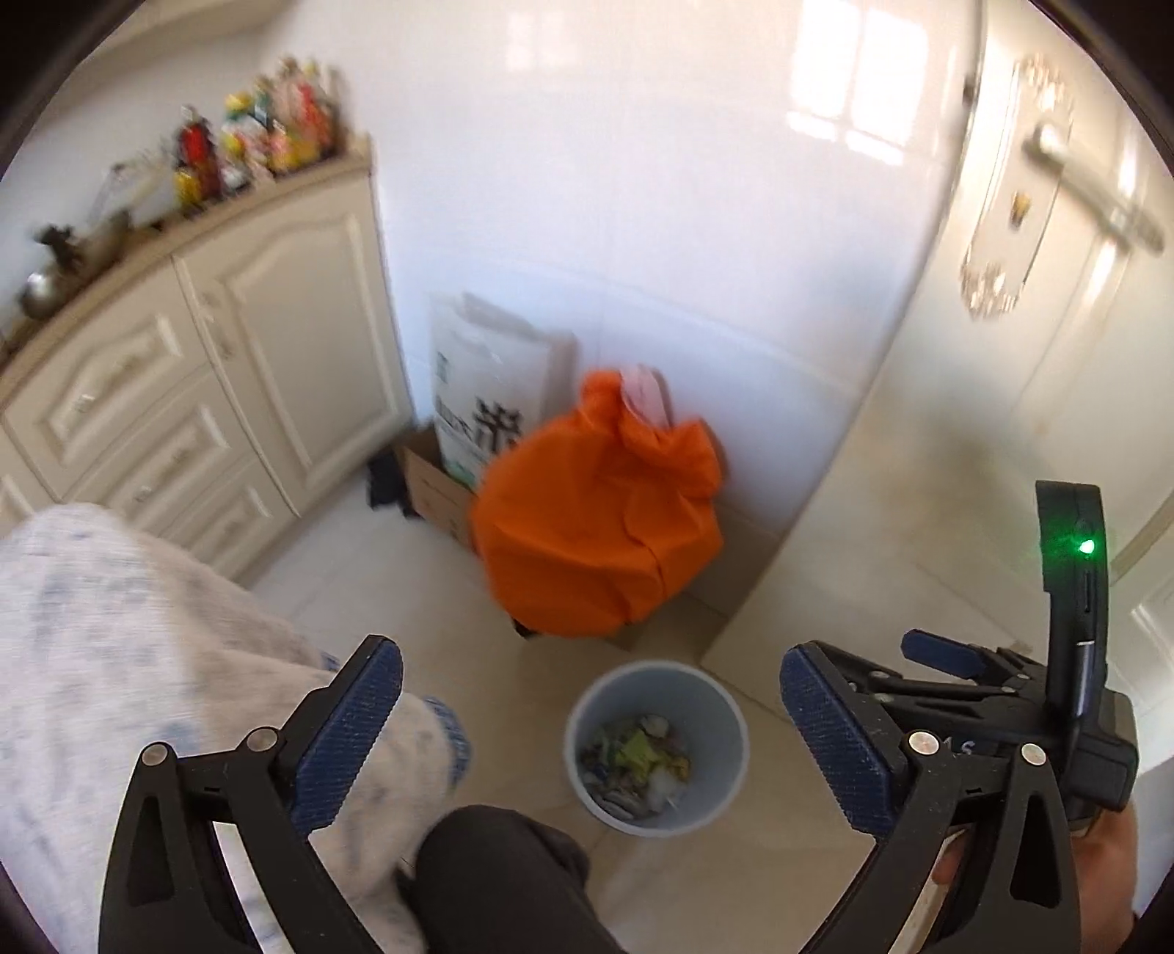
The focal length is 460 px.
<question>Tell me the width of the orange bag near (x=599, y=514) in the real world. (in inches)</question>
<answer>14.9</answer>
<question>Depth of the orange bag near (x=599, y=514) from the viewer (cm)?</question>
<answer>63.2</answer>
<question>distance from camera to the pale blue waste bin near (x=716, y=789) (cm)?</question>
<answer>54.8</answer>
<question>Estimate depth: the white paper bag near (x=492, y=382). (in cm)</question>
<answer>67.2</answer>
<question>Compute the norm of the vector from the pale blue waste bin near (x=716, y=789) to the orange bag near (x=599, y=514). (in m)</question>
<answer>0.434</answer>
